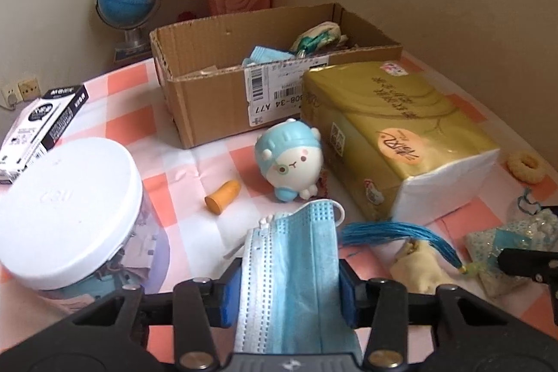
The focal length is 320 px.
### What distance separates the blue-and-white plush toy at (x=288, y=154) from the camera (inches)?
8.1 inches

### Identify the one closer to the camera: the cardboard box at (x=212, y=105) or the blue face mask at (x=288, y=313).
the blue face mask

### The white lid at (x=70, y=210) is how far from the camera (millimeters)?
134 millimeters

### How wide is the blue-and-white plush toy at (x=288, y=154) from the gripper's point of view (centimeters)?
4.4 centimeters

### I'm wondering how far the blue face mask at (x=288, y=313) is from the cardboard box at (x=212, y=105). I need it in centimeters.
17.8 centimeters

